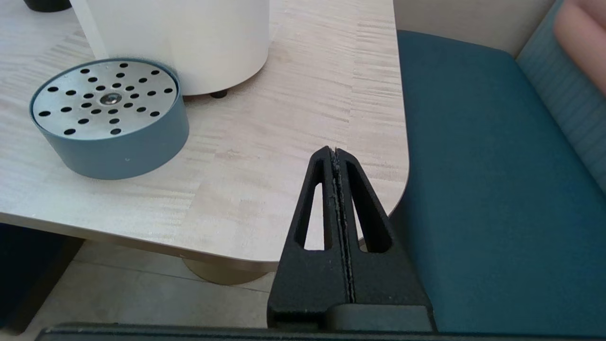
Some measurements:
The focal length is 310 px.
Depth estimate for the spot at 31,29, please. 43 cm.
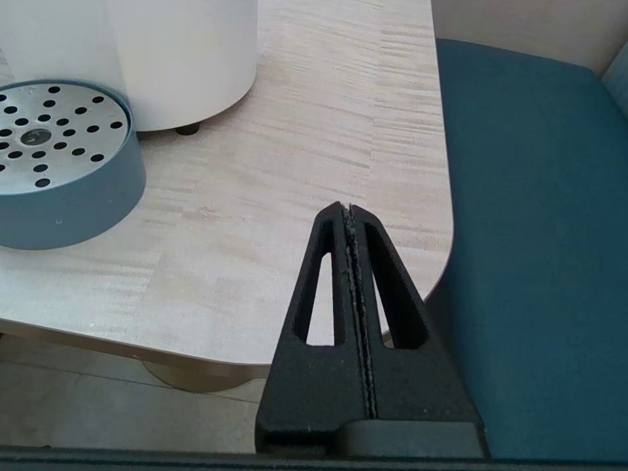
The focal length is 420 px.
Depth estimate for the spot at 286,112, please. 39 cm.
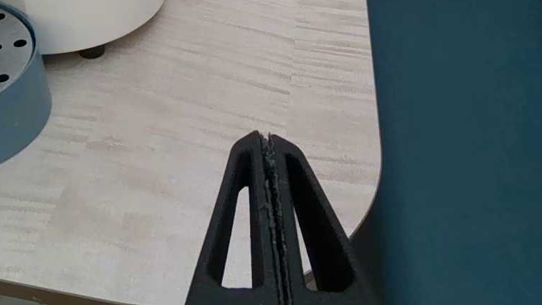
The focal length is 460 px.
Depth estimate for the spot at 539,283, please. 62 cm.
